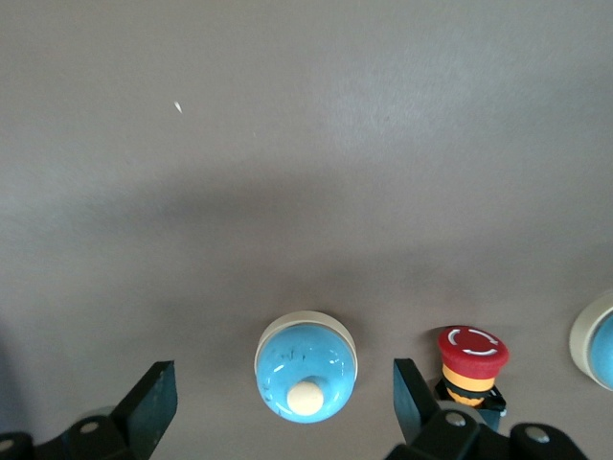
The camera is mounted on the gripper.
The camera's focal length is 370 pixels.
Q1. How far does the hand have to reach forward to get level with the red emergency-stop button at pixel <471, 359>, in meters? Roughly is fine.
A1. About 0.04 m

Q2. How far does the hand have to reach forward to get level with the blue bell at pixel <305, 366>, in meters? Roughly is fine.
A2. About 0.04 m

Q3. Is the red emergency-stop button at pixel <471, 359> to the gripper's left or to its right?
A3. Right

